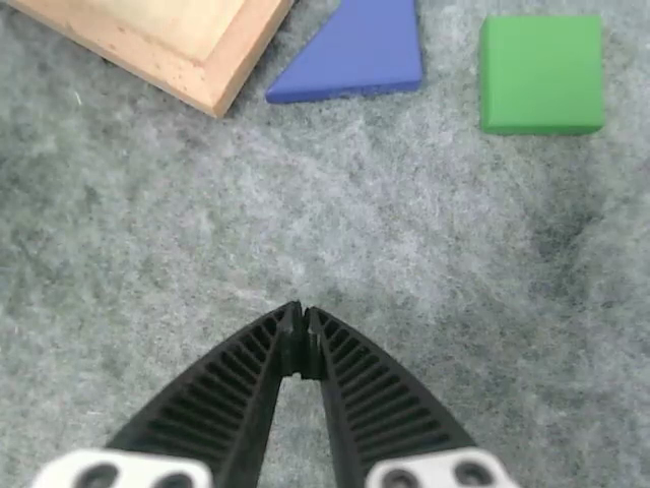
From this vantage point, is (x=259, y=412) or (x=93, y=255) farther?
(x=93, y=255)

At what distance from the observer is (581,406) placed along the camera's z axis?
0.138m

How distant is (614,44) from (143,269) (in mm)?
167

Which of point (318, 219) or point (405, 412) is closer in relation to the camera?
point (405, 412)

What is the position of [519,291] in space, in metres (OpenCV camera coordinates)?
(0.061, 0.016, 0.142)

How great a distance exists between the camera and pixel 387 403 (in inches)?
3.59

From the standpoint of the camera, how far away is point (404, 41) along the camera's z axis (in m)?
0.143

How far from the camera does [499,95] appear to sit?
143 millimetres

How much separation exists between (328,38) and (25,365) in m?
0.133

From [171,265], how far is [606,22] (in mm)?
161

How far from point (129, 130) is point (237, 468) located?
10.7cm

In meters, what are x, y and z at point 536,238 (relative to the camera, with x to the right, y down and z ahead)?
(0.068, 0.000, 0.144)

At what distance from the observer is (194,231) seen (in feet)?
0.460

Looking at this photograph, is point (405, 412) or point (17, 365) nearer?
point (405, 412)

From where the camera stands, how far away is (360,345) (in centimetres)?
10.7

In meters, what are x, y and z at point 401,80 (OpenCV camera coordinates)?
(0.025, -0.048, 0.141)

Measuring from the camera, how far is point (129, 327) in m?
0.137

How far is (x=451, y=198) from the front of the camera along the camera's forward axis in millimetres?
145

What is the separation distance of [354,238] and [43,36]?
0.386ft

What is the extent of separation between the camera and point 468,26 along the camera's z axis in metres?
0.150
